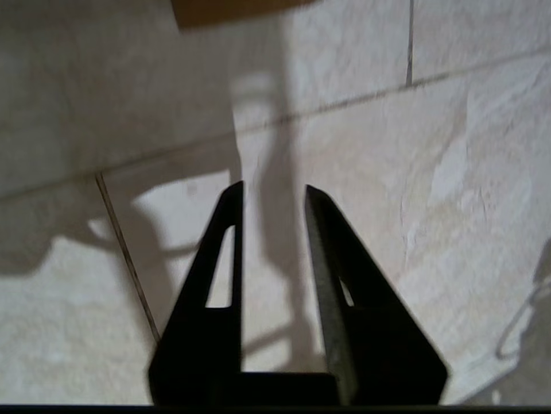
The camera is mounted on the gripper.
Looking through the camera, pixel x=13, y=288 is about 17.8 centimeters away.
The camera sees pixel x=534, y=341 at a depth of 48.9 centimeters.
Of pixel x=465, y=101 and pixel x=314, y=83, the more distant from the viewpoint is pixel x=465, y=101.
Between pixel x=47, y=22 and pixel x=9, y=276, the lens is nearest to pixel x=47, y=22.
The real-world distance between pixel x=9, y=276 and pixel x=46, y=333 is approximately 4.0 centimeters.
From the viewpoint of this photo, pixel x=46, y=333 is 19.3 centimeters away.
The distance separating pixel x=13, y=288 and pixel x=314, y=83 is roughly 19.6 centimeters.
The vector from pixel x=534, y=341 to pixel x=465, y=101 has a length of 36.9 centimeters.
